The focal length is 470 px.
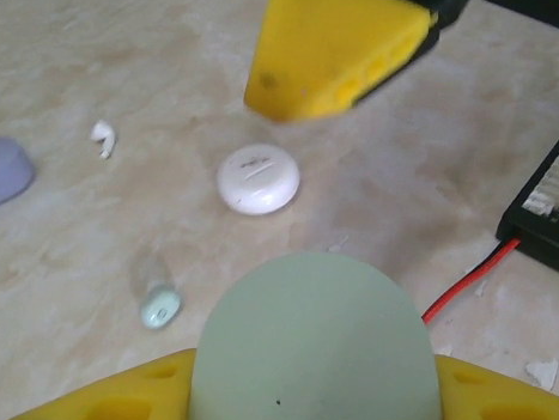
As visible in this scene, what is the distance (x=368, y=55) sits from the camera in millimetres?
146

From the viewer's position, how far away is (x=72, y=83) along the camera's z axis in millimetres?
403

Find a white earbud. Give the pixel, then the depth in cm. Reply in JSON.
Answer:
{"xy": [103, 137], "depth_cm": 34.4}

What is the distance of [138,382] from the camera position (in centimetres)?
8.0

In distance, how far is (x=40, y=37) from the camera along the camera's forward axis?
1.525ft

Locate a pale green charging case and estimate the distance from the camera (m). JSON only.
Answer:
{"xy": [309, 383], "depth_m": 0.074}

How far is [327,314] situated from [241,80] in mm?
322

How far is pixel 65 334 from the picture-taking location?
0.249 metres

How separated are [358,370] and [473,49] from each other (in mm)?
357

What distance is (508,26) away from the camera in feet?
1.242

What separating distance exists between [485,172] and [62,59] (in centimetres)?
37.2

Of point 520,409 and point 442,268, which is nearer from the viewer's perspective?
point 520,409

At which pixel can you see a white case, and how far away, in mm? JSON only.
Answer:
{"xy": [257, 177], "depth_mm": 274}

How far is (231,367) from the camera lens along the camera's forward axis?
77 mm

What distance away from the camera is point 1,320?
0.260 m

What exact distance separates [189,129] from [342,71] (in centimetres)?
21.5

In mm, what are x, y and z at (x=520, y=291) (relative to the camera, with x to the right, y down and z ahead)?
(121, 41, 227)

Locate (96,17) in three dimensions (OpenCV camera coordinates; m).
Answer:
(-0.182, -0.193, 0.479)

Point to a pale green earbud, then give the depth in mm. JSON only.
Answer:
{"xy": [159, 308], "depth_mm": 237}
